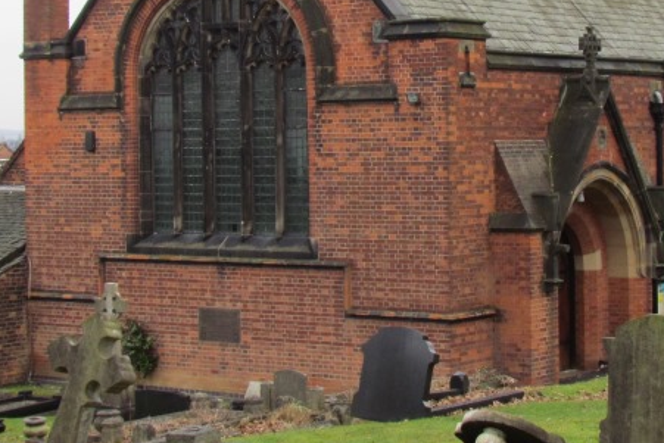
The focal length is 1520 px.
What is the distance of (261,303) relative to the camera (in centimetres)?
2345

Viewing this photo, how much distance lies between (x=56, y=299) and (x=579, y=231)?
353 inches

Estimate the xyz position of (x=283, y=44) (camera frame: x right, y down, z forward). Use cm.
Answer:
(-74, -271, 2332)

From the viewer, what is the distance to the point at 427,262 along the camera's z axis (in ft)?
70.8

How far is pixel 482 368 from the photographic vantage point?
21888 mm

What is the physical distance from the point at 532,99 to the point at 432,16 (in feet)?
7.89

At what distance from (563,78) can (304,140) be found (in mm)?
4253

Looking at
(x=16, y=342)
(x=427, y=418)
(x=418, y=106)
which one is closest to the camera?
(x=427, y=418)

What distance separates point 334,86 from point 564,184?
3.81 metres

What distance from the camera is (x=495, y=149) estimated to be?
22.4 m

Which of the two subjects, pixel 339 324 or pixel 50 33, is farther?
pixel 50 33

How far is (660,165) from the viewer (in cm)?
2648

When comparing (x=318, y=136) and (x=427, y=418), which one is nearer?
(x=427, y=418)

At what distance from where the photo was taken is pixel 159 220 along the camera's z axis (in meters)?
25.3

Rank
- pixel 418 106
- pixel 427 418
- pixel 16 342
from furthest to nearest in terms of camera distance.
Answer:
pixel 16 342 → pixel 418 106 → pixel 427 418

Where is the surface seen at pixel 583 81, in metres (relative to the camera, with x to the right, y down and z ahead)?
(3.93, -2.19, 23.47)

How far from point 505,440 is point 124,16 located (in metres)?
13.8

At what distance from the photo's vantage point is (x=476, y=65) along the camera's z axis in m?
21.9

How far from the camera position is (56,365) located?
1245 centimetres

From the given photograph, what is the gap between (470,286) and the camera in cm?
2184

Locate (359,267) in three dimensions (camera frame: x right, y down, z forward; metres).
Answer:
(0.41, 0.67, 22.31)

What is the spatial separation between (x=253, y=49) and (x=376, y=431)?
9042 mm
